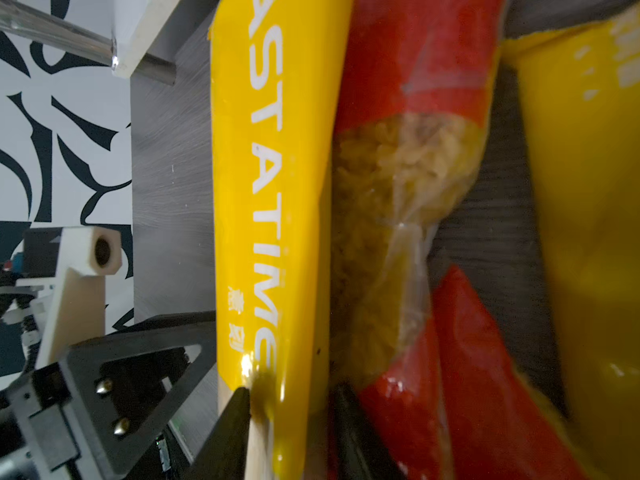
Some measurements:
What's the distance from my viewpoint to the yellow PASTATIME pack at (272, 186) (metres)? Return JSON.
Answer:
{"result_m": 0.082}
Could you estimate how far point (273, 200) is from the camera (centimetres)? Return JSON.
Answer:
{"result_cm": 8.2}
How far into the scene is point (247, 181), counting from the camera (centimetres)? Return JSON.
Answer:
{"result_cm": 9.8}
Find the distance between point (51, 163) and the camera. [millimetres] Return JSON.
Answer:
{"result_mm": 477}
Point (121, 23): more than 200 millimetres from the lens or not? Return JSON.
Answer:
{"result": true}
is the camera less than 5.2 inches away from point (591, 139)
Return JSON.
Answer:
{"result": true}
